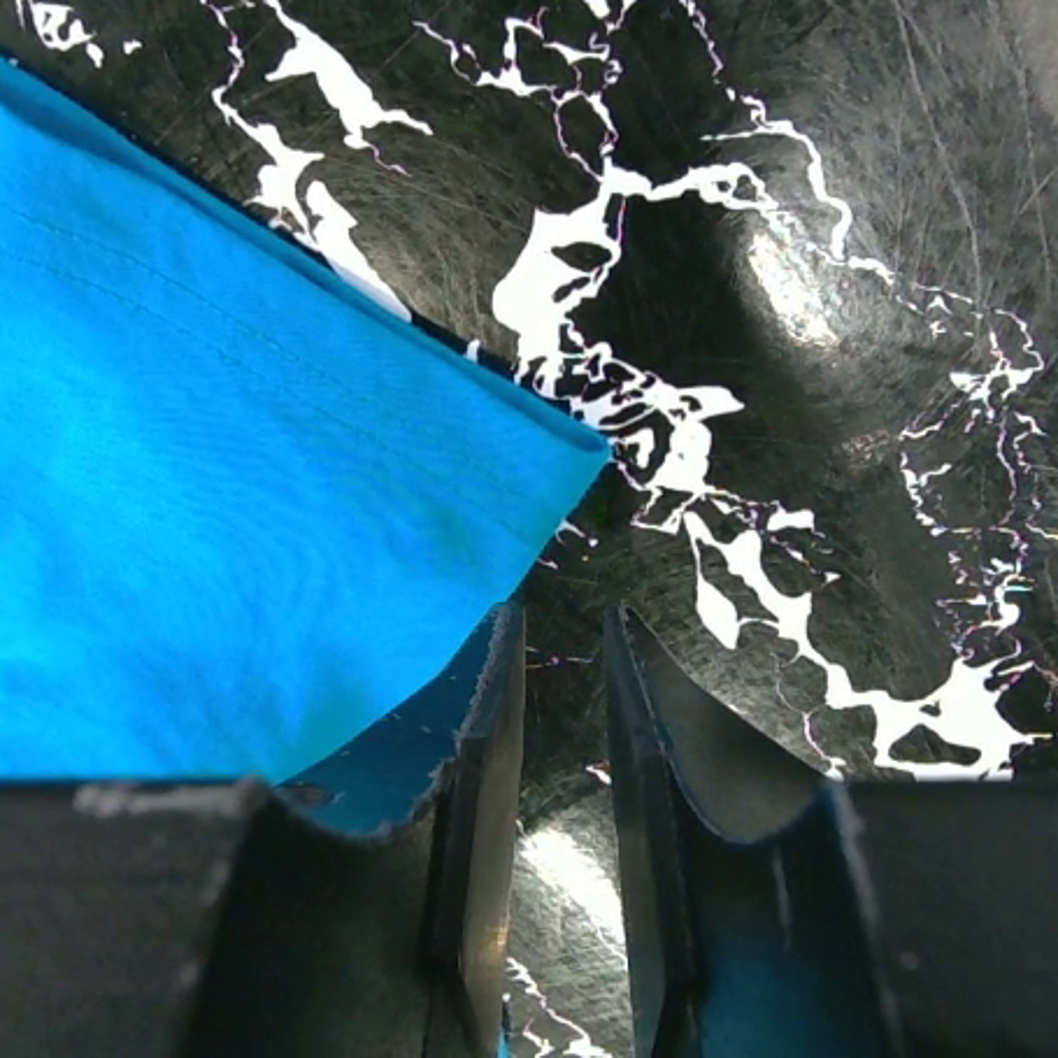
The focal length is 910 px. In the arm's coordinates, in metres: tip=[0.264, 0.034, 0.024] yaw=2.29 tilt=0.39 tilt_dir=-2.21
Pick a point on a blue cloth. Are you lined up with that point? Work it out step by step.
Blue cloth: at (168, 510)
Going straight down, the gripper lands at: (570, 575)
Error right in the image ≈ -0.070 m
Error up in the image ≈ 0.013 m
Image right, in the arm's axes = (cos(yaw), sin(yaw)) = (cos(2.29), sin(2.29)) = (-0.659, 0.752)
Image up, in the arm's axes = (-sin(yaw), cos(yaw)) = (-0.752, -0.659)
Move = error right × image right + error up × image up = -0.070 × (-0.659, 0.752) + 0.013 × (-0.752, -0.659) = (0.036, -0.061) m
Goal = tip + move = (0.264, 0.034) + (0.036, -0.061) = (0.300, -0.027) m
Length of the move = √(0.036² + (-0.061)²) = 0.071 m
Lined up (within 0.02 m)? 0.071 ≥ 0.02, so no
